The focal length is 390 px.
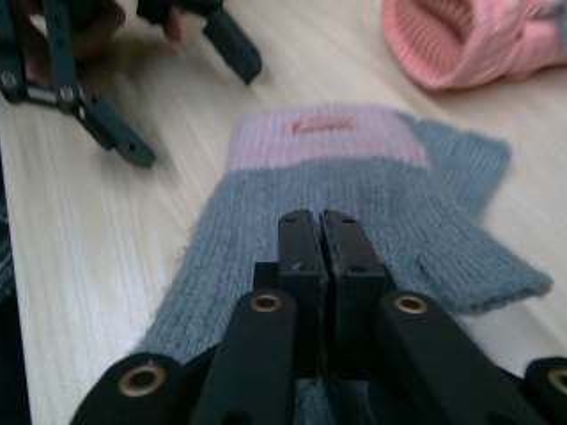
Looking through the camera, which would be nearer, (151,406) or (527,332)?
(151,406)

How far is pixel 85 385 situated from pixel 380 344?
132 millimetres

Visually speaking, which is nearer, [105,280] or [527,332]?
[527,332]

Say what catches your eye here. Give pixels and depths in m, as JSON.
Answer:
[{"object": "top mitten", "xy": [328, 193], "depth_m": 0.138}]

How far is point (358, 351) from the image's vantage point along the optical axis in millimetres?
75

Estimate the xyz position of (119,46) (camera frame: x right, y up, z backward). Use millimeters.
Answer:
(-118, 120, -275)

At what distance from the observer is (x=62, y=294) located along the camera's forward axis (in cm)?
17.1

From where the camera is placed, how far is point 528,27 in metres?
0.187

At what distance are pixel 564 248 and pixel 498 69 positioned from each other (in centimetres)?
9.3

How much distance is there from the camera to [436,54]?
203 millimetres

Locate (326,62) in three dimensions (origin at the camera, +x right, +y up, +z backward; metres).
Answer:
(0.027, 0.094, -0.241)

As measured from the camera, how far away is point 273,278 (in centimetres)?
8.1

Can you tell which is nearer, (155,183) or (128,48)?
(155,183)

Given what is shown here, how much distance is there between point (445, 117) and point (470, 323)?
111 millimetres

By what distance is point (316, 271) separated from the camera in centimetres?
7.4

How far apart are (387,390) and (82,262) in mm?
160

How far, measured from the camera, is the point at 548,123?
0.197 m

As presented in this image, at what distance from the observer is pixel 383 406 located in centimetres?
6.7
